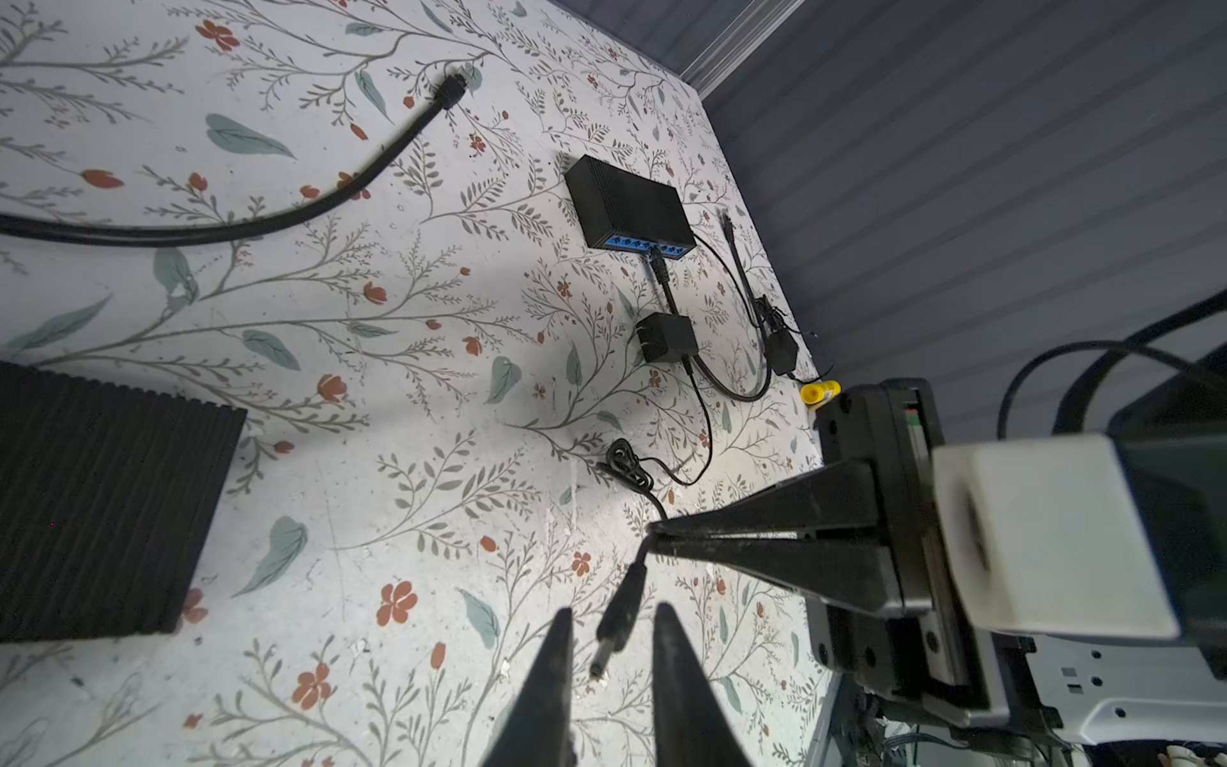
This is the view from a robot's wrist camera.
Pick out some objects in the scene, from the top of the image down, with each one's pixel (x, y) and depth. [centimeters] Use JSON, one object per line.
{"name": "thick black cable", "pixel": [454, 86], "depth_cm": 30.2}
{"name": "black network switch", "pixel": [617, 208], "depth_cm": 36.7}
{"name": "black power adapter", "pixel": [663, 337], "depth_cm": 35.5}

